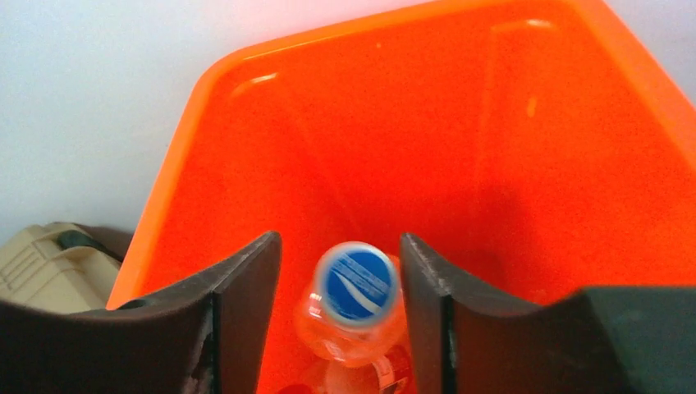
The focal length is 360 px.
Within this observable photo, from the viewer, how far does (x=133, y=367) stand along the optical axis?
0.164 feet

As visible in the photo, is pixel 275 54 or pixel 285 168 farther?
pixel 285 168

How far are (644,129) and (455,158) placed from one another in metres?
0.208

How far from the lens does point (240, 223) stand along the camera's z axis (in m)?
0.282

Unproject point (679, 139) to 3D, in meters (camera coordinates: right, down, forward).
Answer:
(0.150, -0.025, 0.162)

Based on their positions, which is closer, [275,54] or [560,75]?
[560,75]

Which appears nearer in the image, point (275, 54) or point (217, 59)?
point (275, 54)

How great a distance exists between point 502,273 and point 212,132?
0.390 meters

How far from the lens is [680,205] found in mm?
160

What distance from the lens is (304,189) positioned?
0.394 meters

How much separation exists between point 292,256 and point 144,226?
6.52 inches

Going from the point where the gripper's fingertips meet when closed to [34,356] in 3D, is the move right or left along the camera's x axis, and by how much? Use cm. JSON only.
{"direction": "left", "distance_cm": 2.5}

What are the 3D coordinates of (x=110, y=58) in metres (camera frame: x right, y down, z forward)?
(-0.223, -0.125, 0.322)

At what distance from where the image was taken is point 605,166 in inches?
8.43

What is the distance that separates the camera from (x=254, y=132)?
0.323 m

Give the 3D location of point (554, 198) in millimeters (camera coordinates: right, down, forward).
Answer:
(164, 2, 290)

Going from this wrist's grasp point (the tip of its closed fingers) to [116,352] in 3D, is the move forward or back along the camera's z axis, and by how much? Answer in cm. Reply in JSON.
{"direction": "back", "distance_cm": 10.3}

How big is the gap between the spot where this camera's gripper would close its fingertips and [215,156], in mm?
162

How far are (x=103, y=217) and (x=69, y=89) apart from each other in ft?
0.780

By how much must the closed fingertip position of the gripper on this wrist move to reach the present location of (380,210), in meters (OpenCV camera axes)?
(0.039, 0.001, 0.313)

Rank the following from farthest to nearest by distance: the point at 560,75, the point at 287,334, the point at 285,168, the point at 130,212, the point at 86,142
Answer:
the point at 130,212, the point at 86,142, the point at 285,168, the point at 287,334, the point at 560,75

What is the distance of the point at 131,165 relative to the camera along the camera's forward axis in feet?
1.422

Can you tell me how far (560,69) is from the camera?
0.822 ft

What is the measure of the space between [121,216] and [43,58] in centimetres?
25.6

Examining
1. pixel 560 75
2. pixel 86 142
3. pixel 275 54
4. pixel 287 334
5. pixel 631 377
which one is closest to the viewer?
pixel 631 377

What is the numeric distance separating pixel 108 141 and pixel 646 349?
48.6 cm

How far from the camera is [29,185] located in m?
0.459
